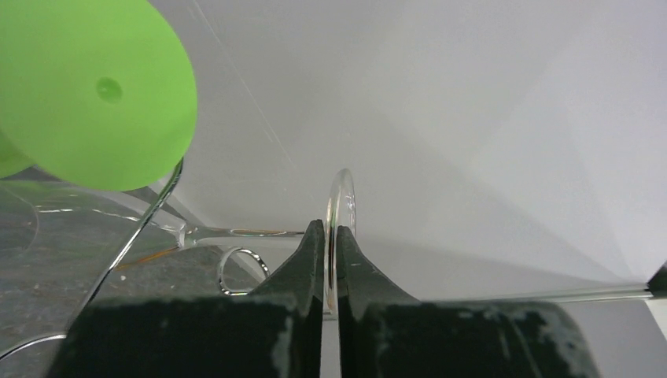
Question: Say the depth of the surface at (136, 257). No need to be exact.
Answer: 51cm

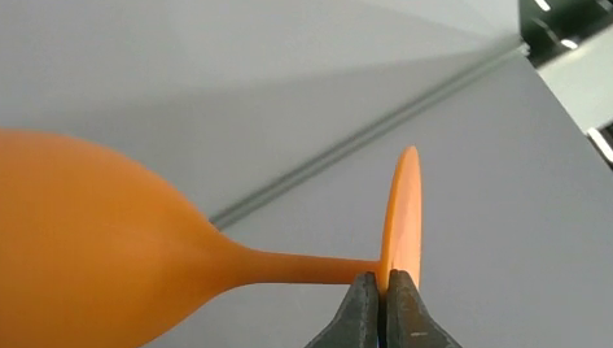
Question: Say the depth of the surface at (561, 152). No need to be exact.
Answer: 96cm

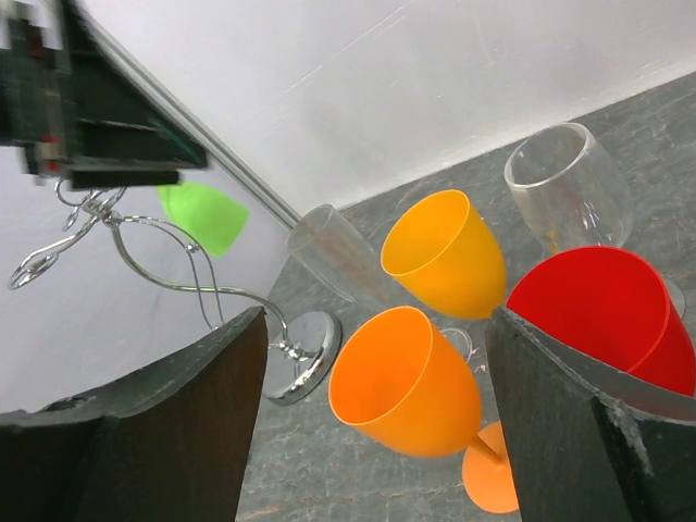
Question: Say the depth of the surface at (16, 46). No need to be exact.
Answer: 27cm

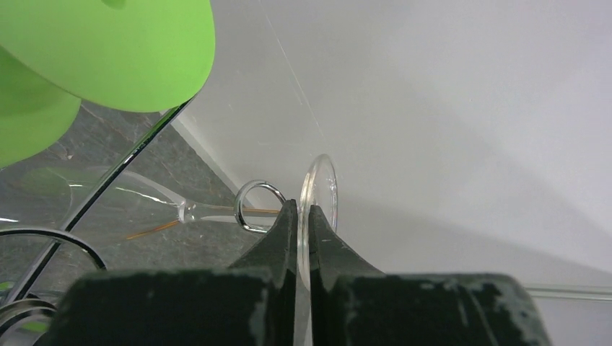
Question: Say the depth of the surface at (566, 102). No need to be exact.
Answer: 41cm

